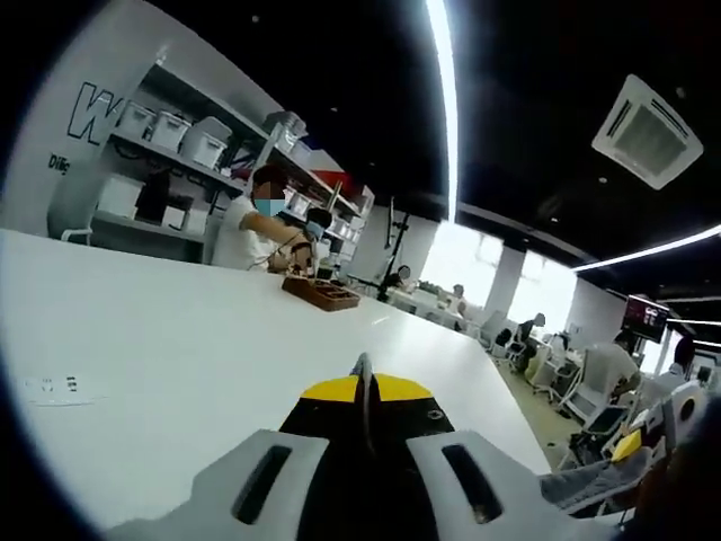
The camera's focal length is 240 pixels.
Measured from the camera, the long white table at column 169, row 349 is 0.26 m away.
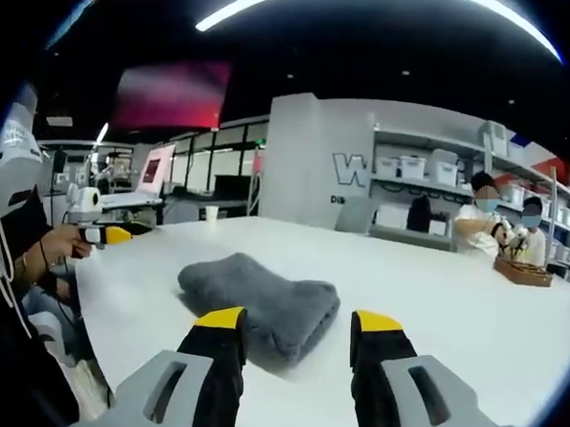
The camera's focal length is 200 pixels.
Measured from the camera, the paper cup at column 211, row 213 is 0.99 m away.
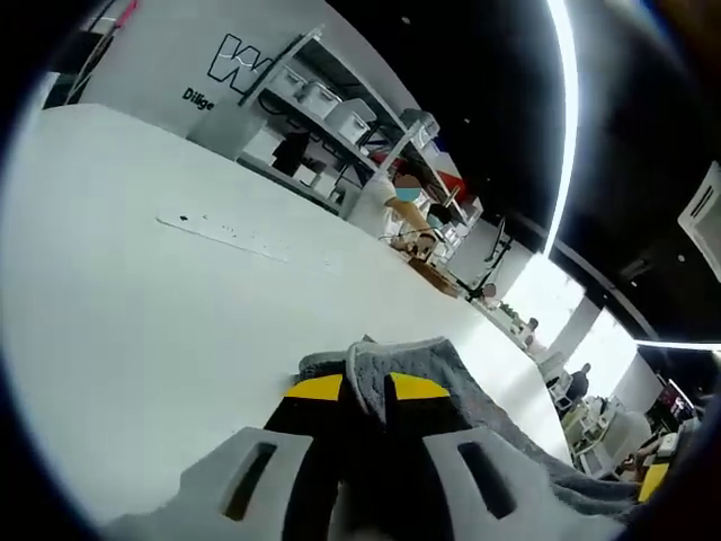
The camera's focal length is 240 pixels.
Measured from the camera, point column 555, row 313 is 4.24 m away.
